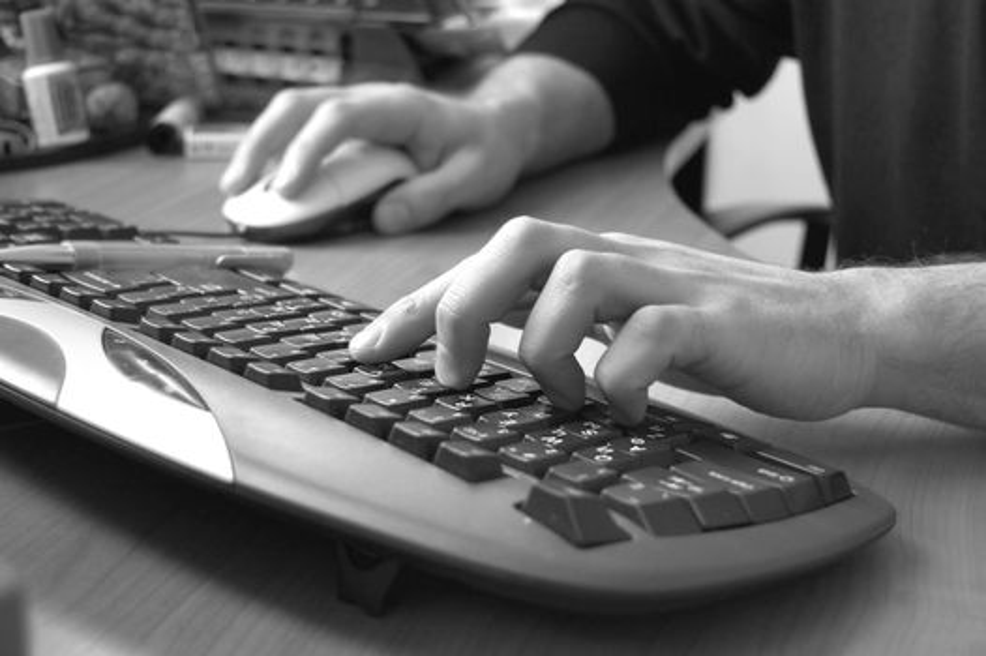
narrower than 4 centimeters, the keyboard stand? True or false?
true
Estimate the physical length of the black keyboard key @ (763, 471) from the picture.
I'd guess 4.6 centimeters.
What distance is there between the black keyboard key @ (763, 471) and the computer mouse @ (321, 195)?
Around 40.7 centimeters, point to point.
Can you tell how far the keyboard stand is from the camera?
Roughly 58.8 centimeters from the viewpoint.
